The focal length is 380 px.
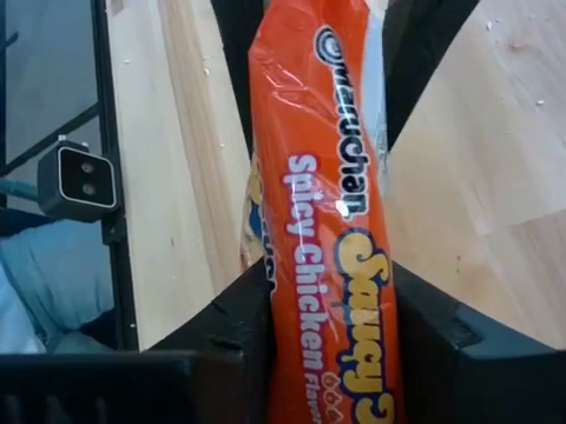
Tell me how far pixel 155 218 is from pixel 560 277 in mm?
254

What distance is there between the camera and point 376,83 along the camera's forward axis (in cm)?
8.2

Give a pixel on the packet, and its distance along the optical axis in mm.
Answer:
(321, 190), 76 mm

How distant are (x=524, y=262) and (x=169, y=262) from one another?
21.9 centimetres

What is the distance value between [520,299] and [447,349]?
0.143 metres

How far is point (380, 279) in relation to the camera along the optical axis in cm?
7.4

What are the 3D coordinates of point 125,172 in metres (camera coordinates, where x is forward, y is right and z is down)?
(0.321, -0.128, -0.032)

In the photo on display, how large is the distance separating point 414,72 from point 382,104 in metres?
0.026

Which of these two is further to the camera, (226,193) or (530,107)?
(226,193)

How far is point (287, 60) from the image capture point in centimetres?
8.0

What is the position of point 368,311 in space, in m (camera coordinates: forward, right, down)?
(0.073, 0.016, 0.019)

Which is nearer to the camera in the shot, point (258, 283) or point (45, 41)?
point (258, 283)

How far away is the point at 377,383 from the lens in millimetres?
73

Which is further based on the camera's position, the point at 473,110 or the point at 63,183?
the point at 63,183

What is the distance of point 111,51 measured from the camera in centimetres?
36.9

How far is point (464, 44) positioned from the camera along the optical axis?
0.699 ft

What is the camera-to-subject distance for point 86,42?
6.402 feet

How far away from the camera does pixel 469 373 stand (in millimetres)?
55
